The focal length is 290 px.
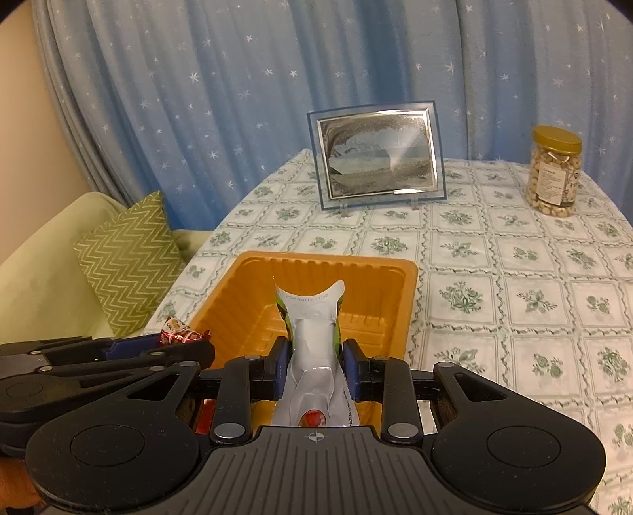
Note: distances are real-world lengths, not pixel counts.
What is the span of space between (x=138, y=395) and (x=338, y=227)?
1.417 ft

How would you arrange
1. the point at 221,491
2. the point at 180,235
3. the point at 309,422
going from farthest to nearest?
the point at 180,235 → the point at 309,422 → the point at 221,491

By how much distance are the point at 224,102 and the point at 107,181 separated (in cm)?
71.4

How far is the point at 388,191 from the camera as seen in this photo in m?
0.48

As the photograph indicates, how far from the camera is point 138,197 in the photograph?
1.06 m

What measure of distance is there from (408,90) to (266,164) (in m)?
0.47

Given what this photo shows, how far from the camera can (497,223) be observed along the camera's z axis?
1.309 feet

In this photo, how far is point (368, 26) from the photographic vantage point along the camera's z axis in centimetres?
51.1

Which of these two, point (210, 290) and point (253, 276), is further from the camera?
point (210, 290)

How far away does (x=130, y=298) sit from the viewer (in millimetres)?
834

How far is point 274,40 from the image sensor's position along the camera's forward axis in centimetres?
56.3

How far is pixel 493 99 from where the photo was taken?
0.52 meters

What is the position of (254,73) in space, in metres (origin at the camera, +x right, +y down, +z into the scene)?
(-0.162, -0.534, 0.644)

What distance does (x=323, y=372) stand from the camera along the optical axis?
117 mm

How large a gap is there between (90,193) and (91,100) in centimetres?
40.4

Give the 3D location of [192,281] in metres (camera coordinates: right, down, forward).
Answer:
(-0.198, 0.012, 0.452)

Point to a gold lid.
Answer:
(557, 139)

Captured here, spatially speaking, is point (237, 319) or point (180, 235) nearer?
point (237, 319)
